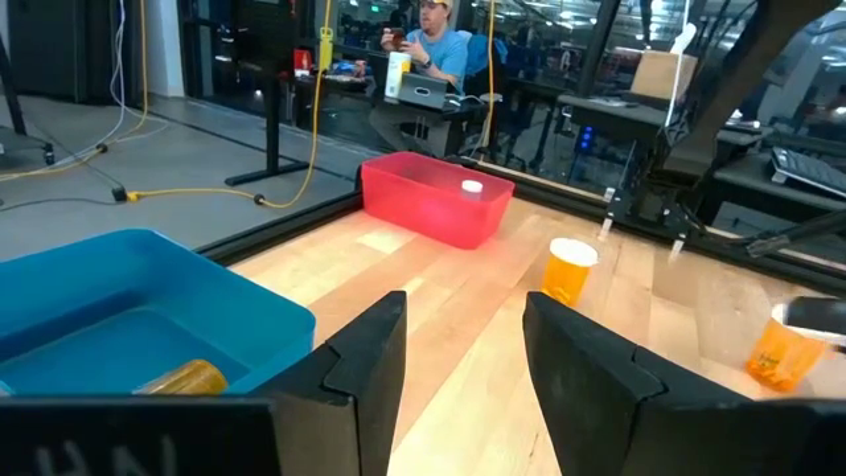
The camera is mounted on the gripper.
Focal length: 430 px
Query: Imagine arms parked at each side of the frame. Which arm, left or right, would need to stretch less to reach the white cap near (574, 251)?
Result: right
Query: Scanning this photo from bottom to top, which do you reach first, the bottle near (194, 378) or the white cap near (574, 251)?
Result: the bottle
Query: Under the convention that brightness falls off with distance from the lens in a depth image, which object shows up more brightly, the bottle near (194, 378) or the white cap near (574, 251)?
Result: the bottle
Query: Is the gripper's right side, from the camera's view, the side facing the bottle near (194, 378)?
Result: no
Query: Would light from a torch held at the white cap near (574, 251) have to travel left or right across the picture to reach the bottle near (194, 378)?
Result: left
